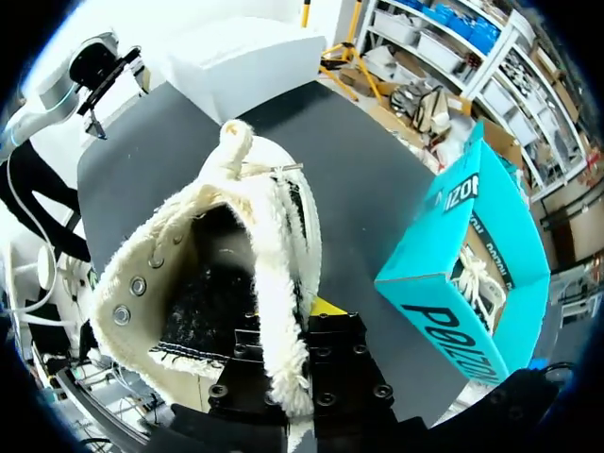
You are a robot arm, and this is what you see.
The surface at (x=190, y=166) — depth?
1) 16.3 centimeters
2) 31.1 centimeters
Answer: 2
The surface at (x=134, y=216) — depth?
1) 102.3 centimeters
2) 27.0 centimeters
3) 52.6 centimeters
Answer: 2
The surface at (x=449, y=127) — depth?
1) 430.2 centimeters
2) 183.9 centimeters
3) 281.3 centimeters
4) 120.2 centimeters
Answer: 4
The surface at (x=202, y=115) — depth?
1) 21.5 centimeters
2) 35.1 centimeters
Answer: 2
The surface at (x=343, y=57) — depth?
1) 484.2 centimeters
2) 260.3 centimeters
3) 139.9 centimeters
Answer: 3
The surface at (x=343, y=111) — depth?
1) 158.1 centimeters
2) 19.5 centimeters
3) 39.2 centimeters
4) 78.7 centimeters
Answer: 3
